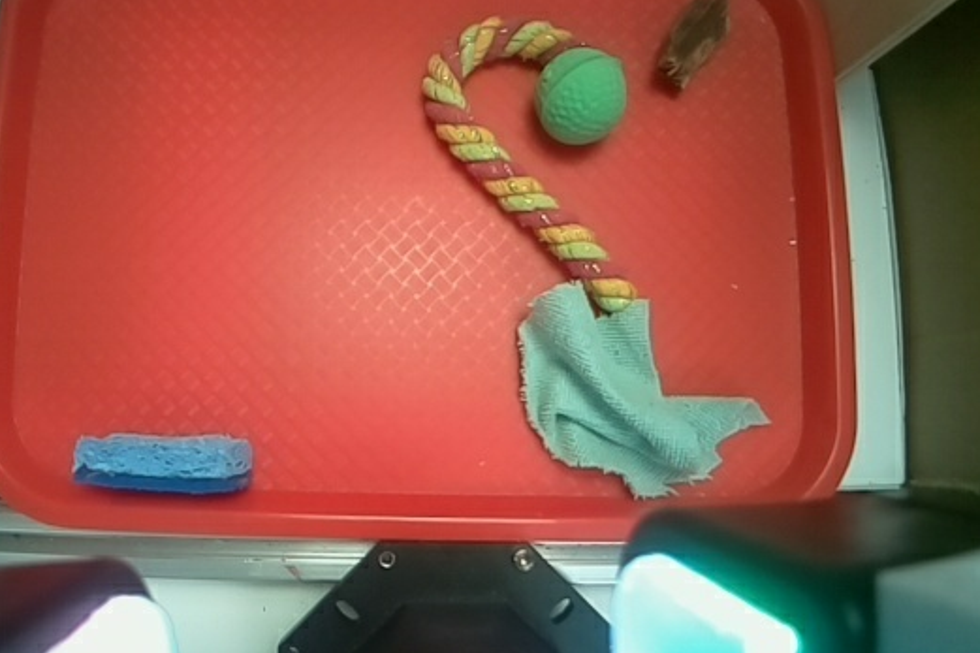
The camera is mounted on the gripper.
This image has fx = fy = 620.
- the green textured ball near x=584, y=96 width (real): 4.1 cm
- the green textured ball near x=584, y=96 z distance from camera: 26.6 cm
